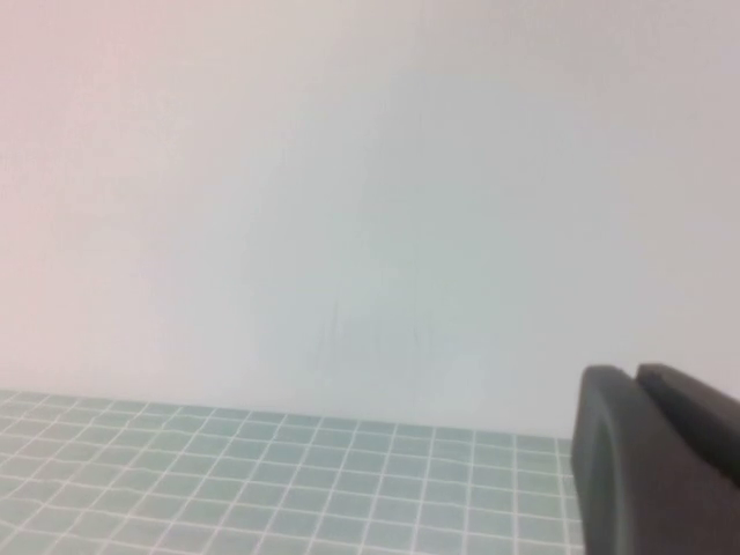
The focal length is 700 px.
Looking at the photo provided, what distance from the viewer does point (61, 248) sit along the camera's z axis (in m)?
0.70

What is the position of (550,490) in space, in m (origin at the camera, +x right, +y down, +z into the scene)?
(0.150, 0.162, 0.577)

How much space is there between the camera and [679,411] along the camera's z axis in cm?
9.2

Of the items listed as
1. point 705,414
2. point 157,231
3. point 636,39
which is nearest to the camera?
point 705,414

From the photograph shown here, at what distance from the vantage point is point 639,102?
0.54m

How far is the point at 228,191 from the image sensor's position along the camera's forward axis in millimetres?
638

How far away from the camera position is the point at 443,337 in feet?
2.09

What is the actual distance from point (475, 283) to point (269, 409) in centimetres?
25.0

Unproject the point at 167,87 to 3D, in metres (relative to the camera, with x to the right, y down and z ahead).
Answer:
(-0.176, -0.180, 0.618)

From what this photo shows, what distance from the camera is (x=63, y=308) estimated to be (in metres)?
0.73

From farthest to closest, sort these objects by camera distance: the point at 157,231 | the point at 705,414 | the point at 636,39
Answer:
the point at 157,231, the point at 636,39, the point at 705,414

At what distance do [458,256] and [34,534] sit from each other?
40.2 cm

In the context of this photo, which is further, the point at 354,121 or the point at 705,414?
the point at 354,121

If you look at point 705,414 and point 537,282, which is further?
point 537,282

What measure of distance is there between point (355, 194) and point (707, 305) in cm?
30.5

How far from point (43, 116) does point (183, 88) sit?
0.15 metres

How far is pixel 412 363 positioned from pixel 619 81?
29.6 centimetres

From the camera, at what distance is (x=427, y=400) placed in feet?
2.18

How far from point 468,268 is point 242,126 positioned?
0.23 metres

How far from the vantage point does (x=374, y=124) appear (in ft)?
1.92

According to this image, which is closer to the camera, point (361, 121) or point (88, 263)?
point (361, 121)

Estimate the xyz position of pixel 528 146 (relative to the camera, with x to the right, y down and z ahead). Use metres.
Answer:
(0.129, -0.117, 0.564)

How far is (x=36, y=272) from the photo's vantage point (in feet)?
2.36
